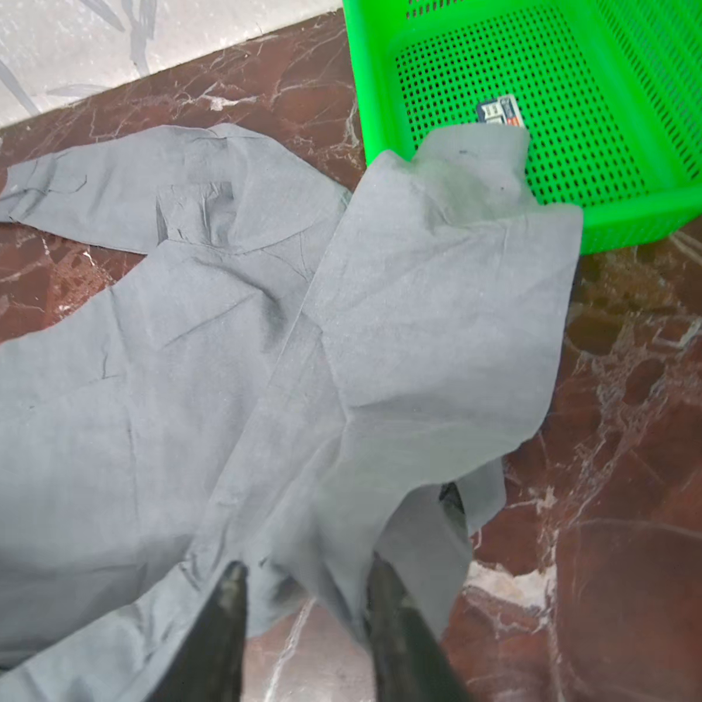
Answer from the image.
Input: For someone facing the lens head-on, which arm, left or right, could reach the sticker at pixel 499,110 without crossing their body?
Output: left
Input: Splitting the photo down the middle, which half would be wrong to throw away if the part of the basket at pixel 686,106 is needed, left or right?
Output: right
